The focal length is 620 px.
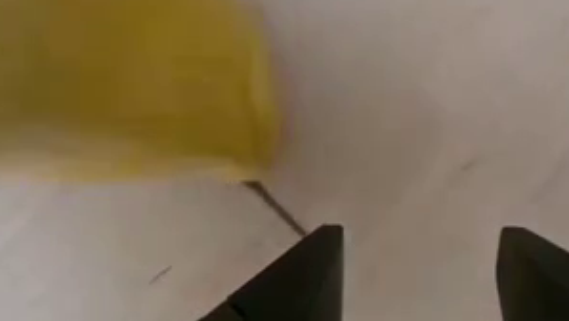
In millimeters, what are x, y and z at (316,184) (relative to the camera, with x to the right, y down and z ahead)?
(7, 5, 132)

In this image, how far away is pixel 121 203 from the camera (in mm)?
133

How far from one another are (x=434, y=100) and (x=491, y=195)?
0.03 meters

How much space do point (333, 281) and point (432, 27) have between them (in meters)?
0.06

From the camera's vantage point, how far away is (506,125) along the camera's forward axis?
12.9 cm

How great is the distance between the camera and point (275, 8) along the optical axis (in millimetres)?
128

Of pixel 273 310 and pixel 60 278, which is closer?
pixel 273 310

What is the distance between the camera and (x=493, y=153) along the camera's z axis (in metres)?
0.13

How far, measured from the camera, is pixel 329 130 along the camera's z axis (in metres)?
0.13

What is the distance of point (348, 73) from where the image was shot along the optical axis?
0.13 m

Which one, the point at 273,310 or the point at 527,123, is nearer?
the point at 273,310

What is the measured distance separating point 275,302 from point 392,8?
74 millimetres

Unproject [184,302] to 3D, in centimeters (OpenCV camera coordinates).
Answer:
(-2.1, 3.0, 13.5)

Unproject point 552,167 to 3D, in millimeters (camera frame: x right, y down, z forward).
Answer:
(59, 1, 130)

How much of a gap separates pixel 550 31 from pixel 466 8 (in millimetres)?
19

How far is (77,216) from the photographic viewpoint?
0.13 meters

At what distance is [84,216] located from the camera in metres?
0.13

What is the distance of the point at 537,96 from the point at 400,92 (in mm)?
30

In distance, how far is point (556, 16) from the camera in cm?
12.7

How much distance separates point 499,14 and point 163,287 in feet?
0.30
